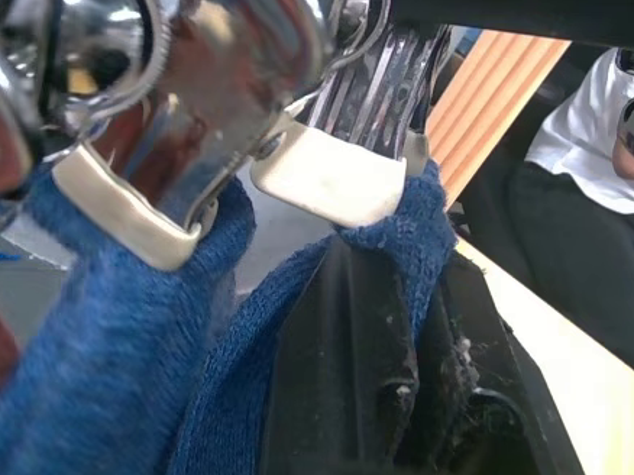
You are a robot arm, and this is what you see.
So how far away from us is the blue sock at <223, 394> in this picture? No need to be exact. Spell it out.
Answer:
eight centimetres
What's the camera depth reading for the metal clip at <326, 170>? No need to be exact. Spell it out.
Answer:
seven centimetres
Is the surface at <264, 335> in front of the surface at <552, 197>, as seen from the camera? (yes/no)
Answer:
yes
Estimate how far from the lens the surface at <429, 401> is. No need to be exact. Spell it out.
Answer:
seven centimetres
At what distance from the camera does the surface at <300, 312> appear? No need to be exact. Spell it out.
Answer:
seven centimetres
